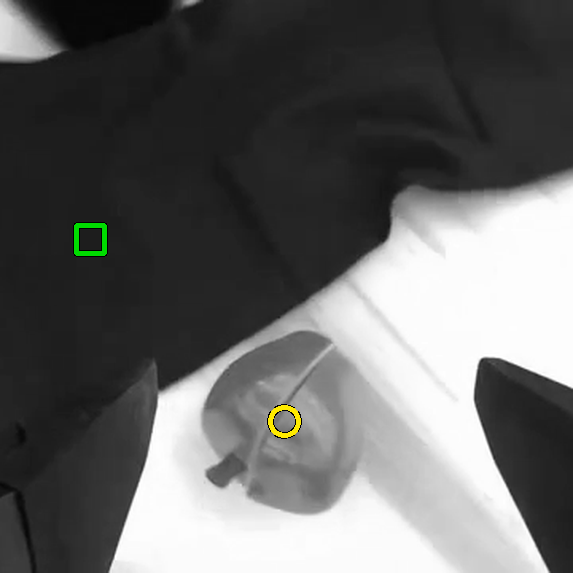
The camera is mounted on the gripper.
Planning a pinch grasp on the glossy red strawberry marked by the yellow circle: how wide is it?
5.2 cm

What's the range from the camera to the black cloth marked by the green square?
22.2 cm

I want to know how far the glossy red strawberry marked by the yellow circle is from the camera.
16.5 cm

